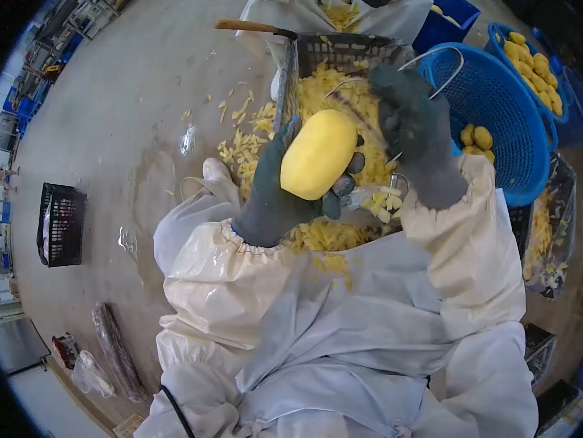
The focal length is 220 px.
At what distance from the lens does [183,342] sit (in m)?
0.225

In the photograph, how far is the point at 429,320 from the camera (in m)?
0.284

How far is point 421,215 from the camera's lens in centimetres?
21.3

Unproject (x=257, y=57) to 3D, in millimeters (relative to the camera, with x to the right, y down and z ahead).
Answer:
(-164, -704, 785)

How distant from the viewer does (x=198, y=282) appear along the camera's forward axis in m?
0.241

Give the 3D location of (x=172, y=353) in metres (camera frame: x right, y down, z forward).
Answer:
(-0.157, 0.171, 0.219)

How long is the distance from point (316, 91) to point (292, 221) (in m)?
0.547

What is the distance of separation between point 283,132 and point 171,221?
22.6cm

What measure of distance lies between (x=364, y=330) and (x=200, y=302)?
262 millimetres

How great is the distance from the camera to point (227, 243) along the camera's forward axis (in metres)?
0.241

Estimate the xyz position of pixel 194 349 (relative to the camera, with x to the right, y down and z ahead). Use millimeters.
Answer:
(-123, 160, 225)

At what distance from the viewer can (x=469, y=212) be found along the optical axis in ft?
0.497

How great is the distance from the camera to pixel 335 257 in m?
0.571

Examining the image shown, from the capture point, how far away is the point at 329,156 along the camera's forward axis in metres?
0.203

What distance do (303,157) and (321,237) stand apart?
511 mm

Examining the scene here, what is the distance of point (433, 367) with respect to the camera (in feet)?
0.941

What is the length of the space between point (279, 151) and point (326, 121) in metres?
0.058

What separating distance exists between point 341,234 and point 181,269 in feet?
1.731
